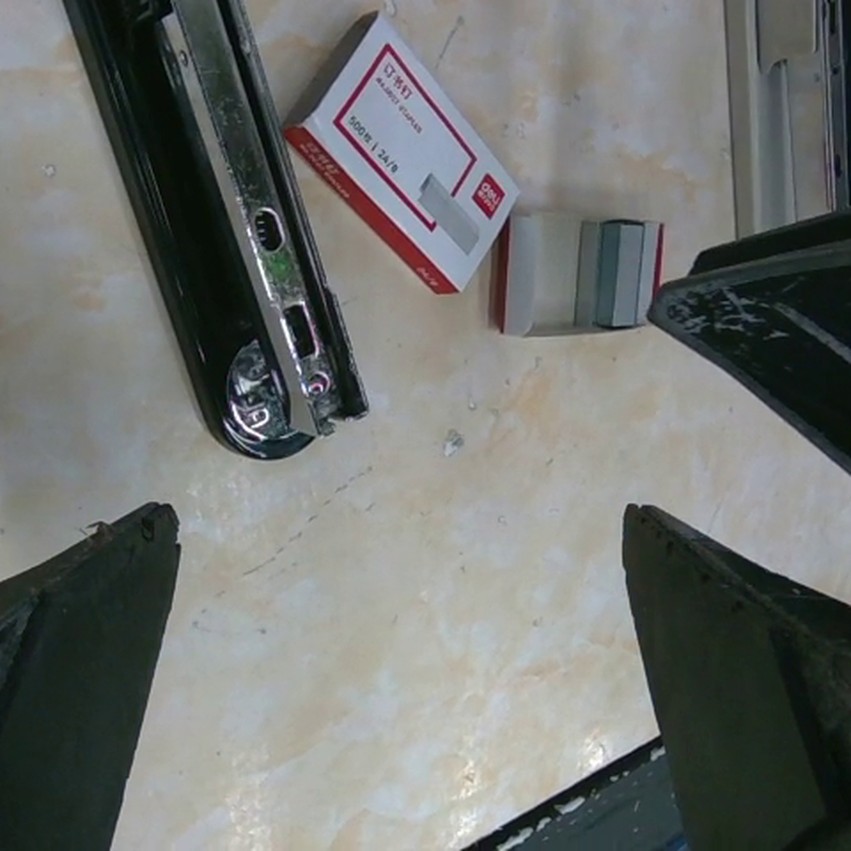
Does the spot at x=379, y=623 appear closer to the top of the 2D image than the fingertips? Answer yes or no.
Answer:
No.
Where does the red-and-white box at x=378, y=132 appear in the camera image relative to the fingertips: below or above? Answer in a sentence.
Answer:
In the camera image, the red-and-white box at x=378, y=132 is above the fingertips.
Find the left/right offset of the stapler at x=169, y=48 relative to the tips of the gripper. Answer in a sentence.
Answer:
Taken left-right from the claw, the stapler at x=169, y=48 is located 1.8 in to the left.
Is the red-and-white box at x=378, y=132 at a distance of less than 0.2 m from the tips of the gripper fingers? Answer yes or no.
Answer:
yes
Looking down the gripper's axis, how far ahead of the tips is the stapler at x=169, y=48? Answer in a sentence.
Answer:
The gripper's remaining advance to be level with the stapler at x=169, y=48 is 3.0 in.
